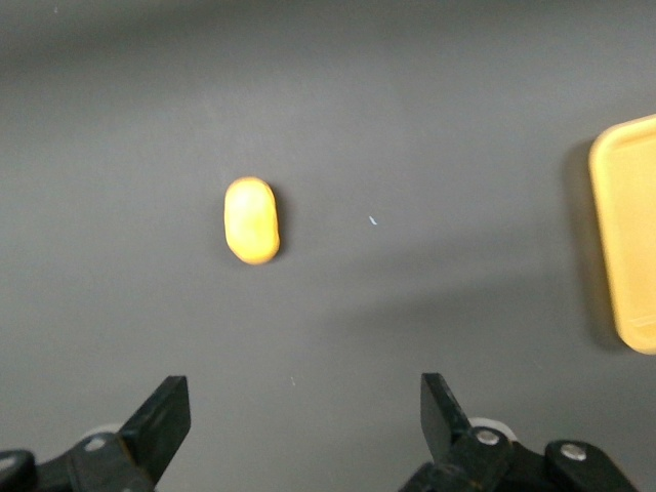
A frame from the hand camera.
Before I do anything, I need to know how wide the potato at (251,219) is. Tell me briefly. Measured across, the potato at (251,219) comes to 5.8 centimetres.
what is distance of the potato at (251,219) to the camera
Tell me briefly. The camera is separated from the potato at (251,219) by 41.7 centimetres.
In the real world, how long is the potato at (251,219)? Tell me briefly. The true length of the potato at (251,219), not its pixel size, is 9.6 centimetres.
